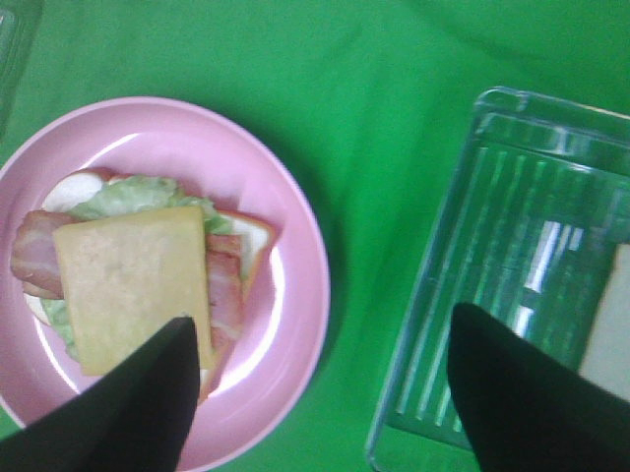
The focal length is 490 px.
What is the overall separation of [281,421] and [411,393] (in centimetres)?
7.9

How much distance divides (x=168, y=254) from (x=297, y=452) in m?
0.14

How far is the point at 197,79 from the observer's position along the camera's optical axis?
0.30 metres

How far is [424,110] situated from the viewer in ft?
0.93

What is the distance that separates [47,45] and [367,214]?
0.22 metres

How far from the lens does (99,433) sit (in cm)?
7.1

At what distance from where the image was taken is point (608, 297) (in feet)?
0.86

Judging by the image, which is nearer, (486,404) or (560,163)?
(486,404)

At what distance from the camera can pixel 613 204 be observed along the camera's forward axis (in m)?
0.27

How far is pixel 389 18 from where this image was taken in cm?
28.5

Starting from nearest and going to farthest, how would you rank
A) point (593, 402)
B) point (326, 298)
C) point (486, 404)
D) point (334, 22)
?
1. point (593, 402)
2. point (486, 404)
3. point (326, 298)
4. point (334, 22)

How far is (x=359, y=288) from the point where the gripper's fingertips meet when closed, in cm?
17.1

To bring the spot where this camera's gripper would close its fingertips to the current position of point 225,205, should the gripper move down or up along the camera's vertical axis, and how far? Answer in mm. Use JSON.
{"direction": "up", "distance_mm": 39}

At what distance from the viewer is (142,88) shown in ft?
0.98

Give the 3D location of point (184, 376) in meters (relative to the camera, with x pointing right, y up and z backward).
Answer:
(-0.028, -0.034, -0.107)

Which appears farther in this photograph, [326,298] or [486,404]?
[326,298]

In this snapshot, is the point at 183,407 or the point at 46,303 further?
the point at 46,303

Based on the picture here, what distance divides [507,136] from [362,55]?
9.4 centimetres

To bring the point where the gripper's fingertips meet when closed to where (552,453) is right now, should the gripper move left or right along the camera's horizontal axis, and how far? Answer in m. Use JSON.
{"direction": "right", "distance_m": 0.035}

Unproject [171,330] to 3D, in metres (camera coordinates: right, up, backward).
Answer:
(-0.031, -0.024, -0.106)

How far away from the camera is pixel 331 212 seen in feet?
0.95

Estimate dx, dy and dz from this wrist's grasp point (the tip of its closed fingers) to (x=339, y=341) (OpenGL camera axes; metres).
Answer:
(0.014, -0.042, -0.171)

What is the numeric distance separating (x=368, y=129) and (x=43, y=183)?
0.637ft

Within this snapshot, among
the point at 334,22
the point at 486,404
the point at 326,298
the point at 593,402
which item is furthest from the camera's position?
the point at 334,22

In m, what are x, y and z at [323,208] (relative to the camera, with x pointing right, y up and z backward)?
(0.005, 0.006, -0.291)

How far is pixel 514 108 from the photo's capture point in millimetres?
242

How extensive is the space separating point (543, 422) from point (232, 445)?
23.5 cm
